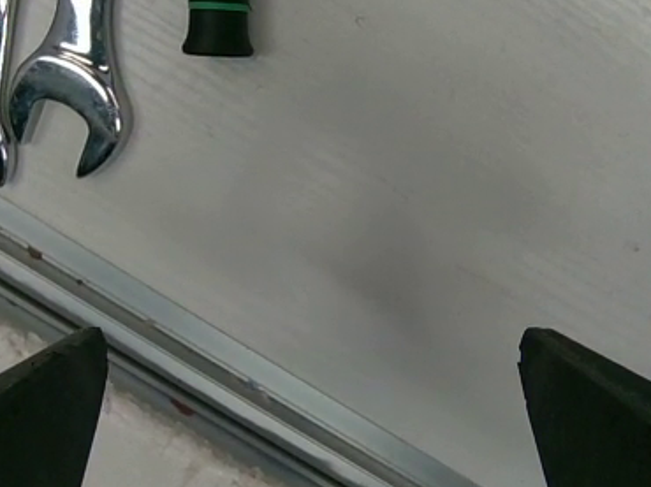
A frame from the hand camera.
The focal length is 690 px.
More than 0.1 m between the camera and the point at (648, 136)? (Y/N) Y
